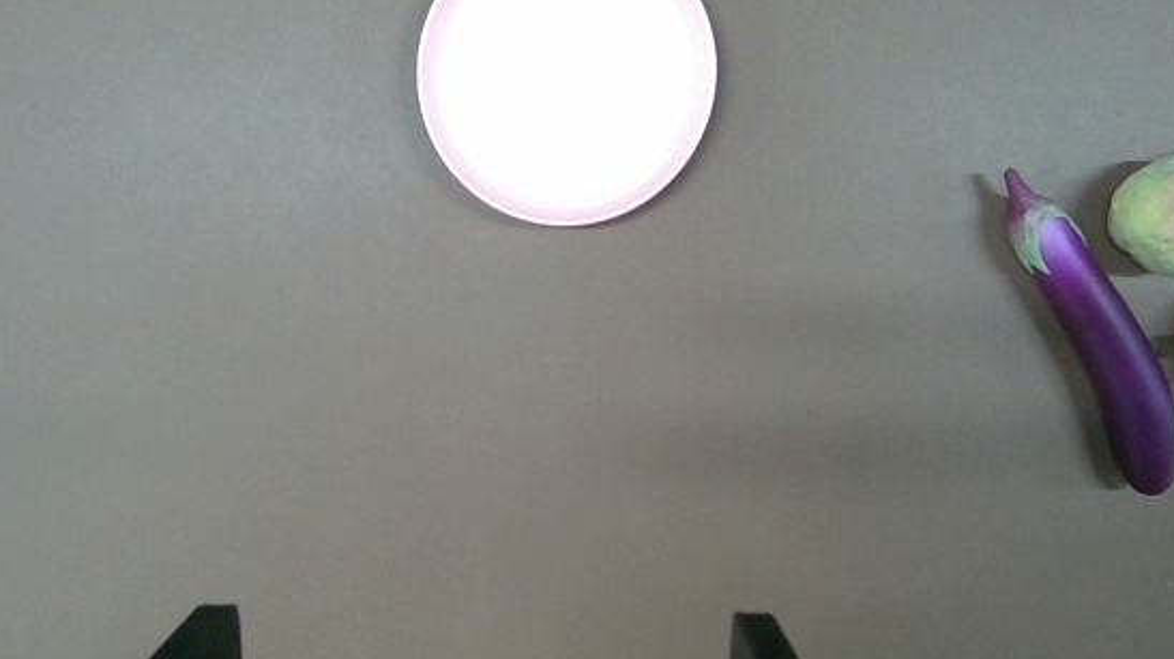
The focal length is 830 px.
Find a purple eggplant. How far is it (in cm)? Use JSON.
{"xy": [1102, 338], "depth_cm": 54.7}
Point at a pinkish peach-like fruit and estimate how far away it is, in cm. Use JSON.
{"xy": [1168, 215], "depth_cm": 51.8}
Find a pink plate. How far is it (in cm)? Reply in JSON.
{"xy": [567, 69], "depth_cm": 56.6}
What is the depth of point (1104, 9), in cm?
54.9
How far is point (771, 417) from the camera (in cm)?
60.5
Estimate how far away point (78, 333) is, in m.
0.623
